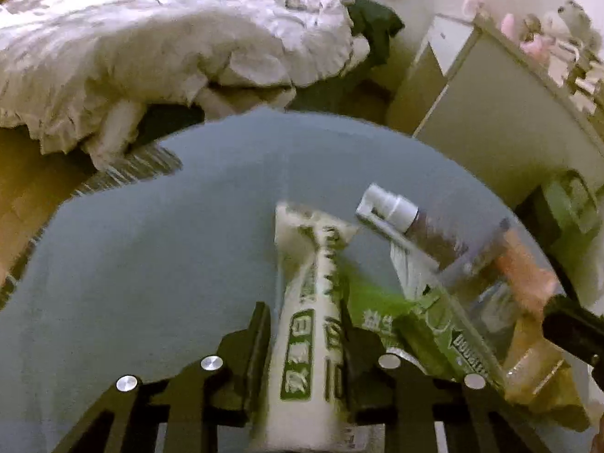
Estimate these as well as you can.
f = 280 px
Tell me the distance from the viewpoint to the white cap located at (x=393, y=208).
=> about 0.188 metres
